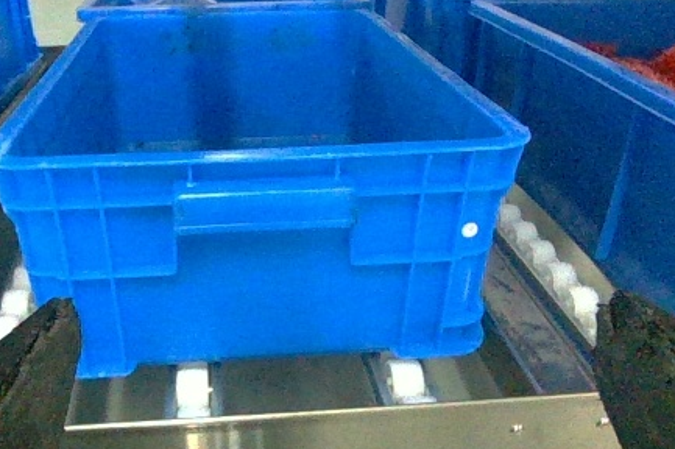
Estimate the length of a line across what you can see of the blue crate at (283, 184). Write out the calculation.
Physical span ≈ 30.7 cm
Edge pixels: (2, 202), (513, 170)
Span in pixels = √((513 - 2)² + (202 - 170)²) = 512 px
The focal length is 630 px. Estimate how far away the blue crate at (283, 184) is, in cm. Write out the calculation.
Distance from the camera = focal length × physical span / span in pixels = 630 × 30.7 / 512 = 37.8 cm
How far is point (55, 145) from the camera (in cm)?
47.3
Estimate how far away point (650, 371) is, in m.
0.084
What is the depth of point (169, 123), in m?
0.794
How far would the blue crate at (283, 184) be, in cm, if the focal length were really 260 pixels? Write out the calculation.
Distance from the camera = focal length × physical span / span in pixels = 260 × 30.7 / 512 = 15.6 cm
